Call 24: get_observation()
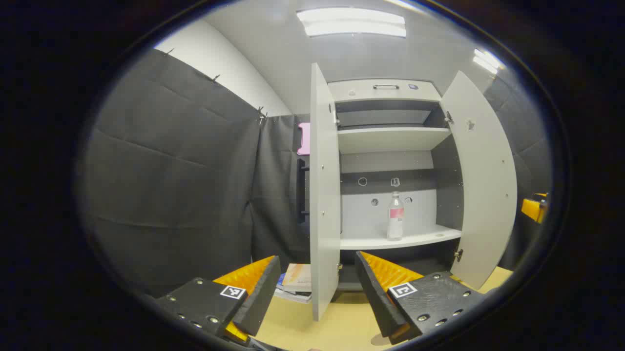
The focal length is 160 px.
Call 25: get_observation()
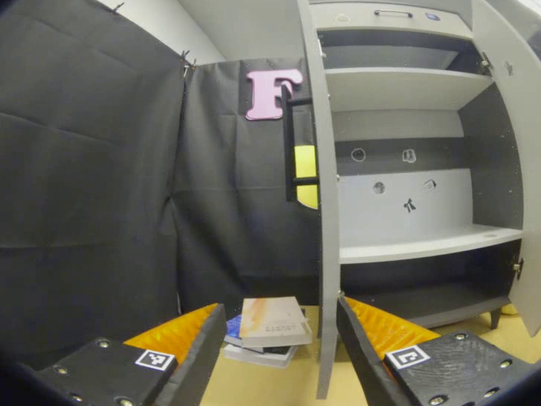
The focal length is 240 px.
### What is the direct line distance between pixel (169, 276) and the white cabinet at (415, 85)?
1.155 m.

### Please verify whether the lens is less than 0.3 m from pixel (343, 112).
No.

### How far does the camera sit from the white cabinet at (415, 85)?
0.479 m.

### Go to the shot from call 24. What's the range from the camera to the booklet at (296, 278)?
0.619 m.

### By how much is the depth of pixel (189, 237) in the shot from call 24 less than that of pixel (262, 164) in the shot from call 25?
0.403 m.

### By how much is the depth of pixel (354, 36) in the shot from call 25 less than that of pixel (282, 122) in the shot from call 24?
0.773 m.

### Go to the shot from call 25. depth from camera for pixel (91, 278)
0.562 m.

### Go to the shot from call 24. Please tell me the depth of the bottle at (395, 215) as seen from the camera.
0.485 m.

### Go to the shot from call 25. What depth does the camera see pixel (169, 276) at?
0.889 m.

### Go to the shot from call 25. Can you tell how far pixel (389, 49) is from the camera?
0.504 m.

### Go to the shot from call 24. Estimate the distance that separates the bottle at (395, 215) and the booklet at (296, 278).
0.569 m.

